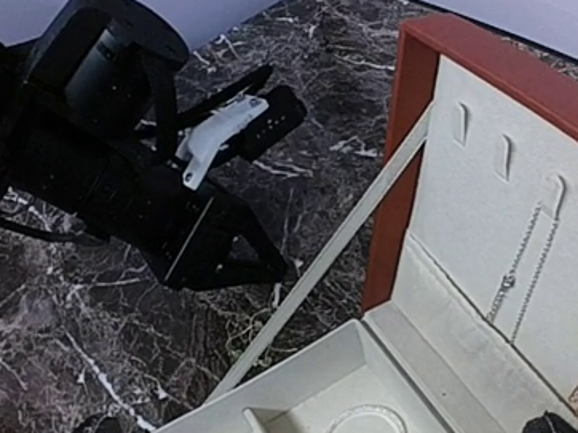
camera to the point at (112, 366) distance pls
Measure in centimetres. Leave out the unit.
38.6
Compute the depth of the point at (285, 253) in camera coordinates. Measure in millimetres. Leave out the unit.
422
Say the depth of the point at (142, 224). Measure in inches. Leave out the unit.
12.5
